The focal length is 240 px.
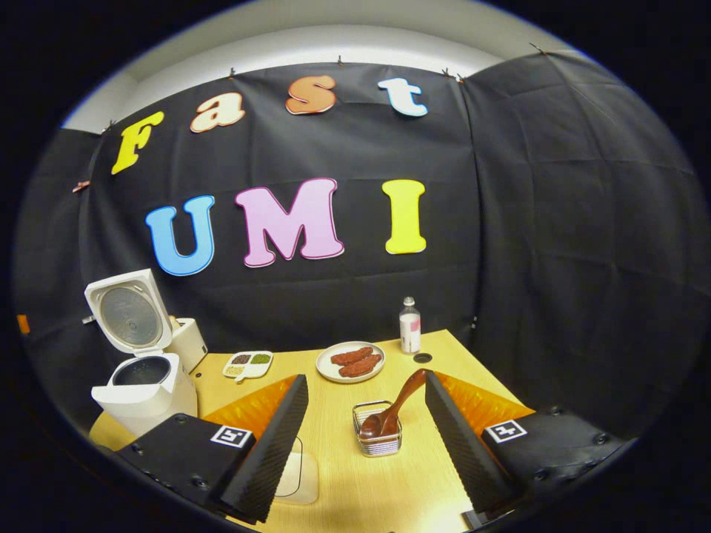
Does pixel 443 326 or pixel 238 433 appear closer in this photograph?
pixel 238 433

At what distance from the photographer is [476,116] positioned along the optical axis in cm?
75.4

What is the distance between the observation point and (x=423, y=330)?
911mm

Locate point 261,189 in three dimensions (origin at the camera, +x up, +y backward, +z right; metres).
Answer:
(0.304, -0.749, -0.328)

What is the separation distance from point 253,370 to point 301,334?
27.0 cm

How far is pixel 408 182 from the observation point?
0.819 meters

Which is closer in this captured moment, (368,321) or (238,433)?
(238,433)

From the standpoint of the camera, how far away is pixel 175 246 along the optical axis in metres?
0.713

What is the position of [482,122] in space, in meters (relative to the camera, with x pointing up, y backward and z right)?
(0.717, -0.740, 0.542)

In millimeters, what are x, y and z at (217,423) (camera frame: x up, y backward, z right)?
(-79, -70, -63)

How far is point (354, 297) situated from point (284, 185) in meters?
0.515

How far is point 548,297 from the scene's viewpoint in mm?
612

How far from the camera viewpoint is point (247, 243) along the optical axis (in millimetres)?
770

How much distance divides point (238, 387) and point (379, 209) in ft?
2.597

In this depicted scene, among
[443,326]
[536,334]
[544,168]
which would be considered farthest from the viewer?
[443,326]

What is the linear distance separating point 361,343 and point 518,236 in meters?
0.704

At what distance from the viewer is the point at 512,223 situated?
2.412ft

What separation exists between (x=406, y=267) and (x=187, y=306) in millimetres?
871

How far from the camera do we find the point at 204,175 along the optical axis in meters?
0.698

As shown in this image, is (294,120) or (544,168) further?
(294,120)

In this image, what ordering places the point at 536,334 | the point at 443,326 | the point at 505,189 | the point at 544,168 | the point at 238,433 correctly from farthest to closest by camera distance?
the point at 443,326
the point at 505,189
the point at 536,334
the point at 544,168
the point at 238,433

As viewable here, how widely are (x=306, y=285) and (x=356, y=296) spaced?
185 millimetres

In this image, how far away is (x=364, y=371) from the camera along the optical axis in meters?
0.572
